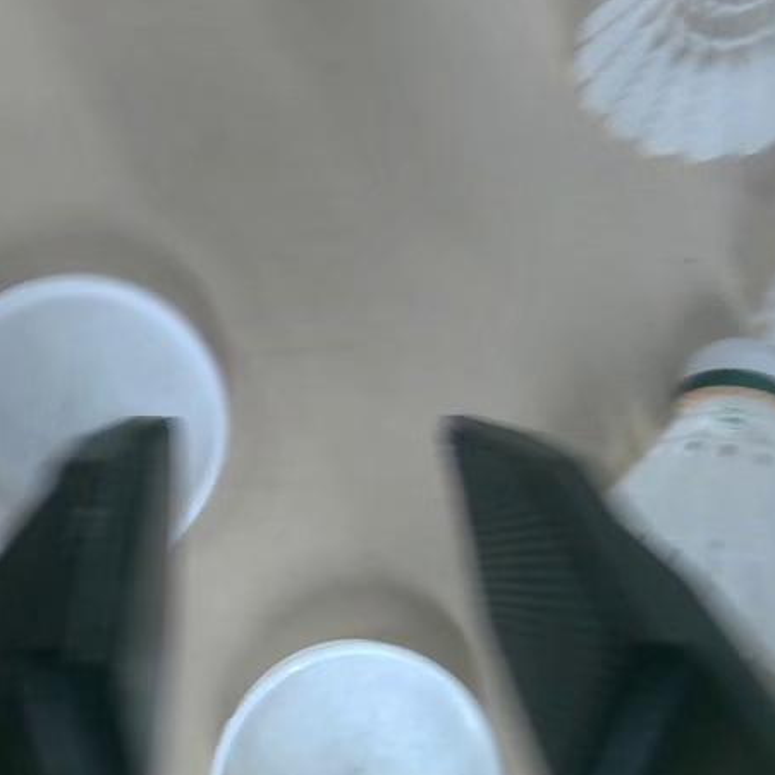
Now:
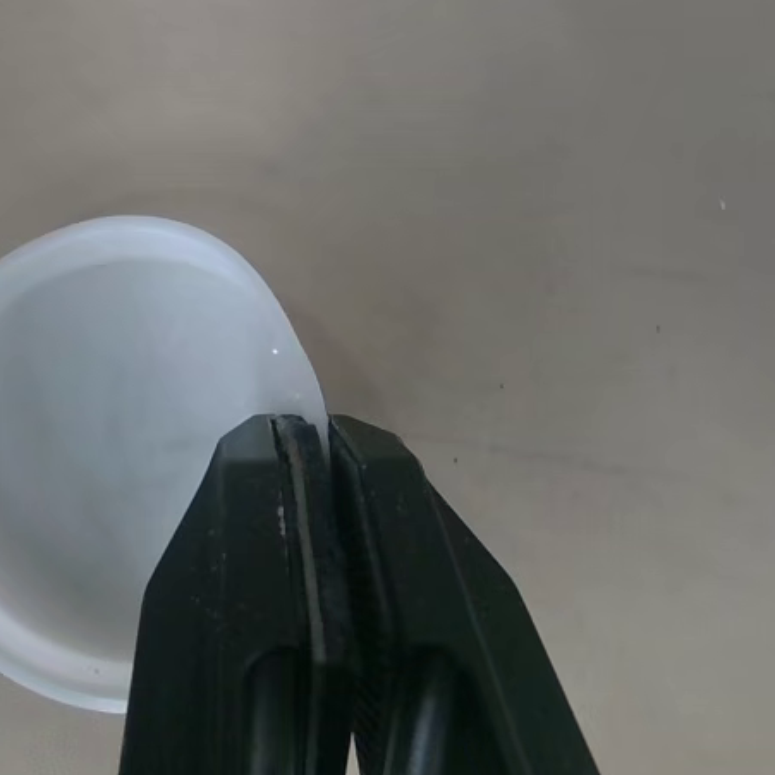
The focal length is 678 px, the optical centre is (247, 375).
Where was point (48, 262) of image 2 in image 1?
out of view
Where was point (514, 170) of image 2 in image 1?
[225, 205]
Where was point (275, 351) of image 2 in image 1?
[113, 338]
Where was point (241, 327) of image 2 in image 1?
[89, 330]
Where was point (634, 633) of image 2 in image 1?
[368, 448]
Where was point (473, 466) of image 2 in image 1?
[250, 378]
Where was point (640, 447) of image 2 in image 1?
[340, 342]
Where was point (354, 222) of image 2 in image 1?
[141, 254]
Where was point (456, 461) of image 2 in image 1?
[239, 378]
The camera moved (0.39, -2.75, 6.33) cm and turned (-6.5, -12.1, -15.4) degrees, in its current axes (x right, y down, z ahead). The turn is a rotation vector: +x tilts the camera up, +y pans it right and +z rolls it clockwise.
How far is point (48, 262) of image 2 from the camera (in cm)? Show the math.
Match in image 1: out of view, so can't triangulate
Depth: about 10.3 cm
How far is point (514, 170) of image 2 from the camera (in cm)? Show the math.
Match in image 1: (225, 205)
Lens distortion: small
With the camera's turn undone = (225, 205) rotated by (6.5, 12.1, 15.4) degrees = (430, 136)
Shift in x = 430 - 514 = -84 px
Pixels from centre = 430 - 247 = 183 px
Depth = (focal length * move right - pixels from centre * move ahead) / shift = (678 * 0.39 - 183 * 6.33) / (-84) = (264.42 - 1158.39) / (-84) = -893.97 / (-84) = 10.6 cm
